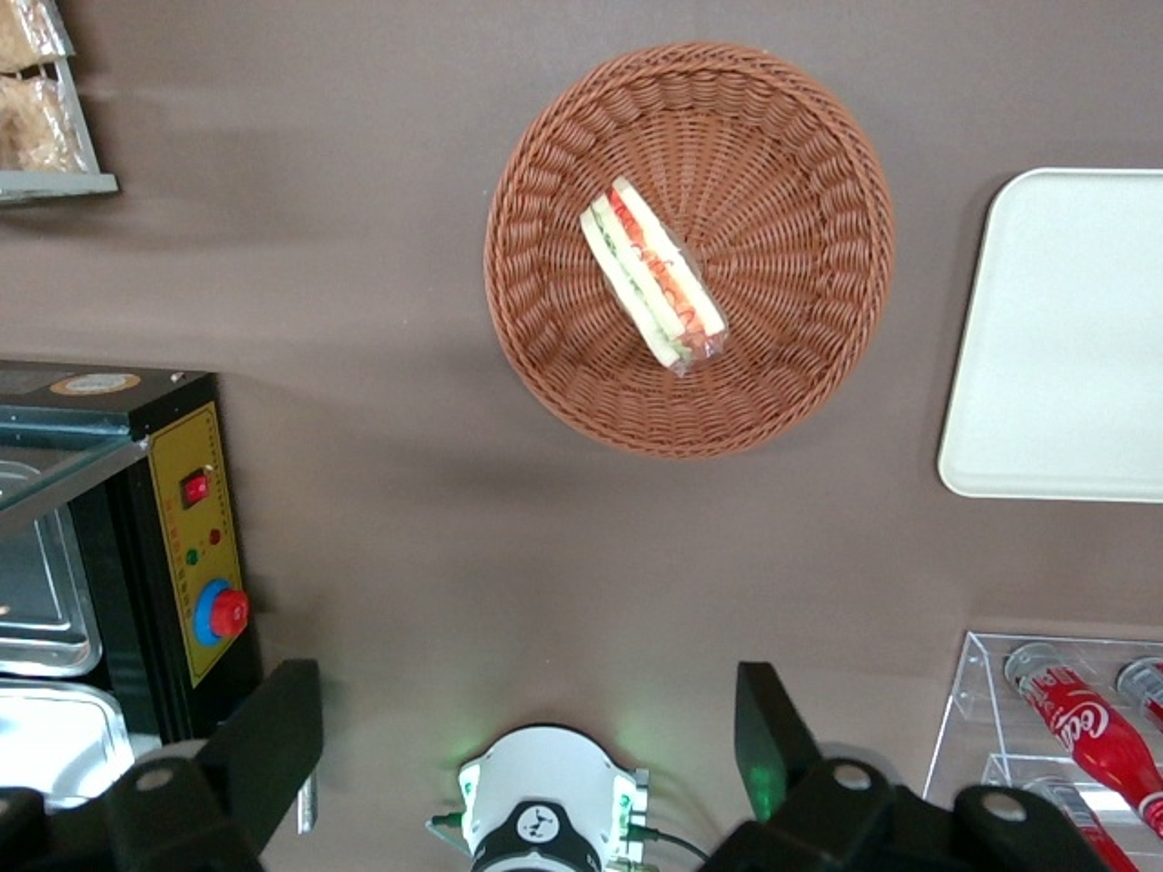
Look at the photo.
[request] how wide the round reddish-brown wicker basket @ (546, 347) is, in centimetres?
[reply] 29.0 centimetres
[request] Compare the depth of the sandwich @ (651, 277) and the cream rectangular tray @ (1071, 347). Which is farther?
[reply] the cream rectangular tray
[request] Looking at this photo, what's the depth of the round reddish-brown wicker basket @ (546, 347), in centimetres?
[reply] 55.8 centimetres
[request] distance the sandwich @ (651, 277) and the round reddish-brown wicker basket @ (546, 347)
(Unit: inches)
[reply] 4.7 inches
